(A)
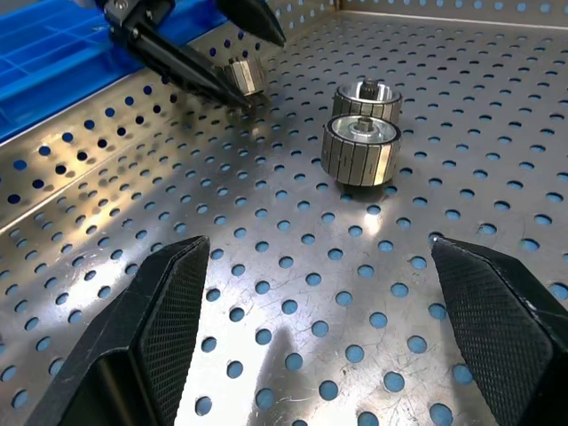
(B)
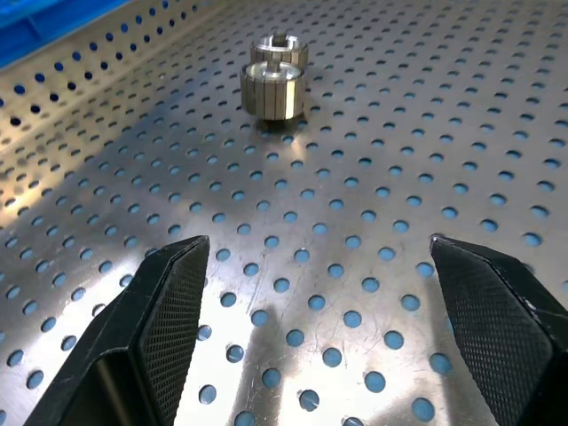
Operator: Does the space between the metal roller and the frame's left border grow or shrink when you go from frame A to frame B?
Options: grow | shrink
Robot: shrink
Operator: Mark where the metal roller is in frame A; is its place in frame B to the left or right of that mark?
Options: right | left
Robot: left
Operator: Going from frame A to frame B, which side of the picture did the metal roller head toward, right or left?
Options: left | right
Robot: left
